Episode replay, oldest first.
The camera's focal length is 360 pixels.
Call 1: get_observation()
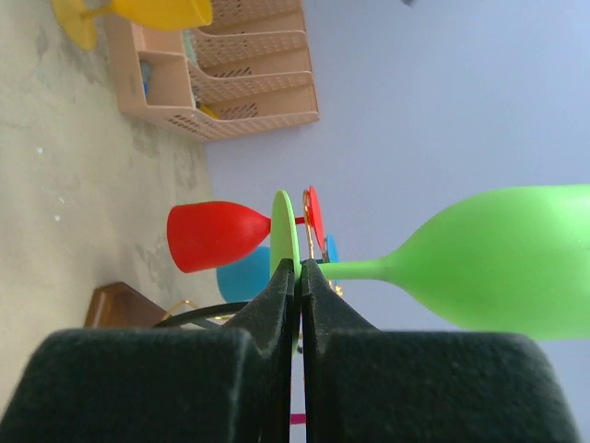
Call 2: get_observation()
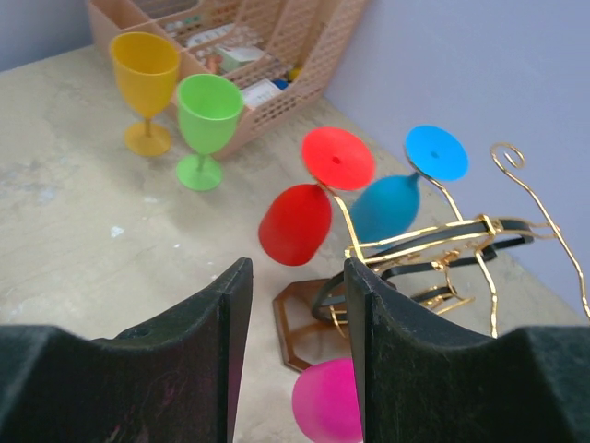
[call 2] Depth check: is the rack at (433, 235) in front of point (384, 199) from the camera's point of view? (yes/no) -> yes
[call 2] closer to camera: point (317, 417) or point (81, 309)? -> point (317, 417)
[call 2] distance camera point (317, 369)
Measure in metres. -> 0.371 meters
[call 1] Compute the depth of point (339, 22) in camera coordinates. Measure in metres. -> 0.783 meters
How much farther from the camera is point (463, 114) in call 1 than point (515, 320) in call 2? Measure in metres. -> 0.103 meters
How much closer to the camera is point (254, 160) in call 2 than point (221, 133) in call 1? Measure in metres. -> 0.109 meters
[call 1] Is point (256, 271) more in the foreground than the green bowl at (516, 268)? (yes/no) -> no
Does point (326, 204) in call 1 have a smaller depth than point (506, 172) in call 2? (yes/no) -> no
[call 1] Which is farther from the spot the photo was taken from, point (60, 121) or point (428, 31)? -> point (428, 31)
